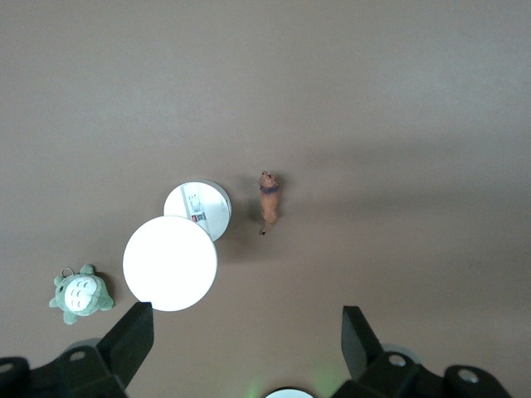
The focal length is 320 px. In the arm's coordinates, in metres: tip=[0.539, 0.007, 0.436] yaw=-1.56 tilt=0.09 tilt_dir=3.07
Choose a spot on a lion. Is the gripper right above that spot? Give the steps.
Lion: at (270, 194)
Going straight down, the gripper lands at: (263, 200)
Gap right in the image: about 0.011 m
Gap up in the image: about 0.011 m
Image right, in the arm's axes = (cos(yaw), sin(yaw)) = (cos(-1.56), sin(-1.56)) = (0.011, -1.000)
Image up, in the arm's axes = (-sin(yaw), cos(yaw)) = (1.000, 0.011)
Move = gap right * image right + gap up * image up = 0.011 * (0.011, -1.000) + 0.011 * (1.000, 0.011) = (0.011, -0.011) m
Target = tip + move = (0.539, 0.007) + (0.011, -0.011) = (0.550, -0.004) m
Distance to move = sqrt(0.011^2 + (-0.011)^2) = 0.016 m
Lined up (within 0.02 m)? 0.016 < 0.02, so yes
